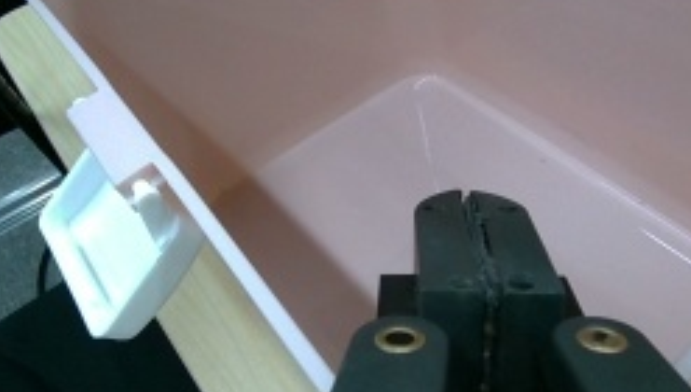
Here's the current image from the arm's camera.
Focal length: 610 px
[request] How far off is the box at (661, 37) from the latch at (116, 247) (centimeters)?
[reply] Roughly 17.0 centimeters.
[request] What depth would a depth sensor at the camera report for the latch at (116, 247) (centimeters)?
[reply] Roughly 14.1 centimeters.
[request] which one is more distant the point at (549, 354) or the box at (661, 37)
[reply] The box at (661, 37).
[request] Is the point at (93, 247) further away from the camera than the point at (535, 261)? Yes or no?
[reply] Yes.
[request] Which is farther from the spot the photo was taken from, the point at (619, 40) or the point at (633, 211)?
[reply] The point at (633, 211).
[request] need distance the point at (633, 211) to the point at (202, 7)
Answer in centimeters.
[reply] Roughly 18.6 centimeters.
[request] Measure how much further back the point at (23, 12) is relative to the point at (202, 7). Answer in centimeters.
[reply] Roughly 22.3 centimeters.
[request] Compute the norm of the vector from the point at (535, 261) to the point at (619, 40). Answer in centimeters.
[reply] Roughly 15.0 centimeters.
